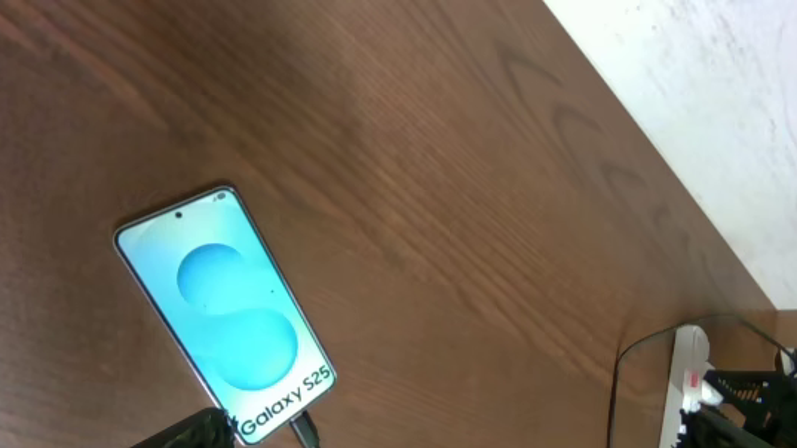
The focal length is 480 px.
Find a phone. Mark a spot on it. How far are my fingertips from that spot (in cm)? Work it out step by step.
Where the fingertips would meet: pixel (448, 438), depth ≈ 9.5 cm
Phone: pixel (193, 251), depth ≈ 26.9 cm
Ahead = object depth − fingertip depth = 26.9 − 9.5 = 17.4 cm
Right of the fingertips ≈ -14.5 cm
Down from the fingertips ≈ -4.3 cm
Straight-line distance = √(ahead² + right² + down²) = √(17.4² + (-14.5)² + (-4.3)²) = 23.1 cm
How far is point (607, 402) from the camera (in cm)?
56.1
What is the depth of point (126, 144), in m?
0.258
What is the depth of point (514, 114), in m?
0.476
